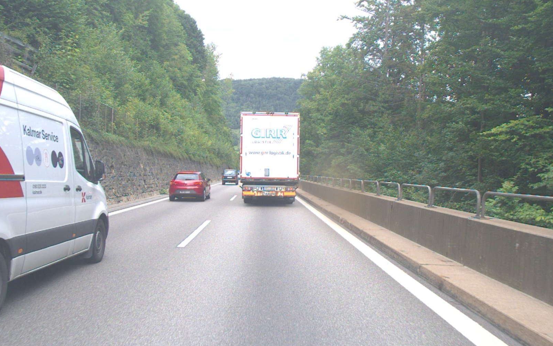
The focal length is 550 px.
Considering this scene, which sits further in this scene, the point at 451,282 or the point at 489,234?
the point at 489,234

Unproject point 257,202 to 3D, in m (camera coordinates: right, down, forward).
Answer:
(-0.91, 1.35, 26.64)

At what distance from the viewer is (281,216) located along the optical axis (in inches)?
726

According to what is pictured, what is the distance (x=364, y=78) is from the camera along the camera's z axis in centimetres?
5326

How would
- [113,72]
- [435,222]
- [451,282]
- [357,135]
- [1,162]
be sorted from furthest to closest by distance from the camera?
[357,135] > [113,72] > [435,222] > [451,282] > [1,162]

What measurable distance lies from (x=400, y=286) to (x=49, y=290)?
4536 mm

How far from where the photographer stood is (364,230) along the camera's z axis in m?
13.4

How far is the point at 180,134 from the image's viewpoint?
4866 centimetres

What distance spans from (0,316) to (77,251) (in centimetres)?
238

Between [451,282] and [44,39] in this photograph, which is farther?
[44,39]

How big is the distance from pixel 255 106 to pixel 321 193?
812cm

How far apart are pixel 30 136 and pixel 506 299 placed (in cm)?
559

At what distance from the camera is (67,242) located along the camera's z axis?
24.6ft

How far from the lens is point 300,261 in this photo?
9372mm

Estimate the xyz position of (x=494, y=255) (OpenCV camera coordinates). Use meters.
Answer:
(2.96, 1.07, 7.52)

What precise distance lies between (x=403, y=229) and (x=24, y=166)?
27.8ft

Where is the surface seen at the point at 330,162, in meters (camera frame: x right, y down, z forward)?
(7.14, -1.29, 73.11)

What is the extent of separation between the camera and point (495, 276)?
7.46 meters

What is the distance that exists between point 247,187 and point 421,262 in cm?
1529

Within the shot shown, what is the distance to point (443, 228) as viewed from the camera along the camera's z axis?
382 inches

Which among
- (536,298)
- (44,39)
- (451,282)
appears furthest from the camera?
(44,39)

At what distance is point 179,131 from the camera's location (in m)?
48.6

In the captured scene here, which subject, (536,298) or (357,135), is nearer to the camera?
(536,298)
